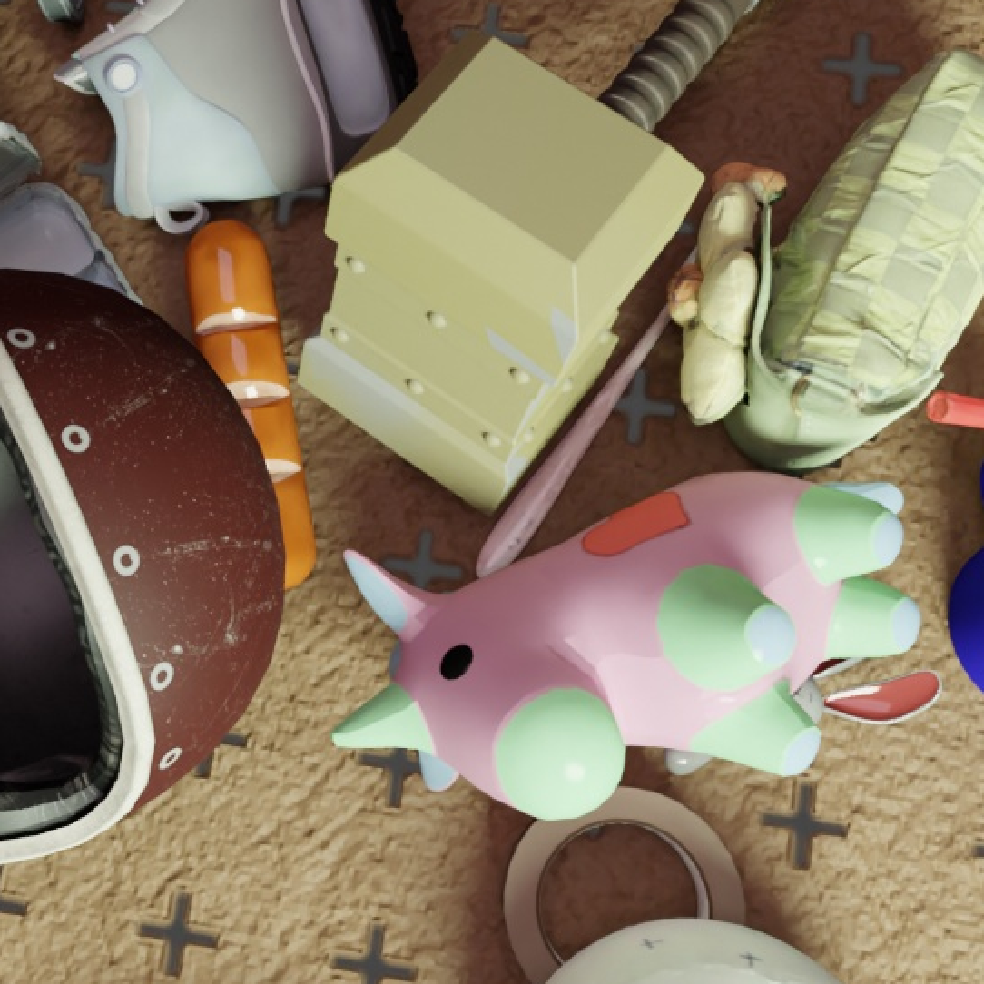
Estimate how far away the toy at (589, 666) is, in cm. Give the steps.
Edge pixels: (333, 729), (919, 614)
Actual size ≈ 23.6 cm
Size in pixels = √((919 - 333)² + (729 - 614)²) = 597 px
Focal length ≈ 1670 px
Depth = focal length · actual size / size in pixels = 1670 · 23.6 / 597 = 66.0 cm
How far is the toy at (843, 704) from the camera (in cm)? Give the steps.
Edge pixels: (664, 753), (940, 685)
Actual size ≈ 11.6 cm
Size in pixels = √((940 - 664)² + (753 - 685)²) = 284 px
Depth = focal length · actual size / size in pixels = 1670 · 11.6 / 284 = 68.2 cm
